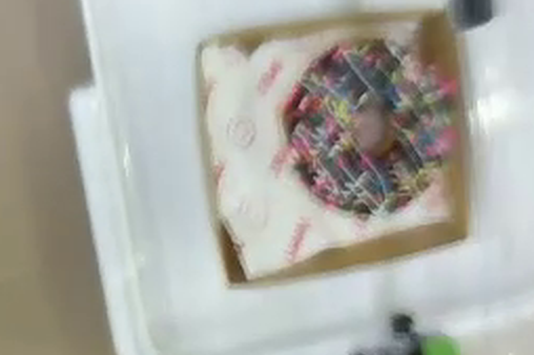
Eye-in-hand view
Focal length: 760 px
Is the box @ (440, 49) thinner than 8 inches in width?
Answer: Yep.
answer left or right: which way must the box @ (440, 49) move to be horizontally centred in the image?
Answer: Left.
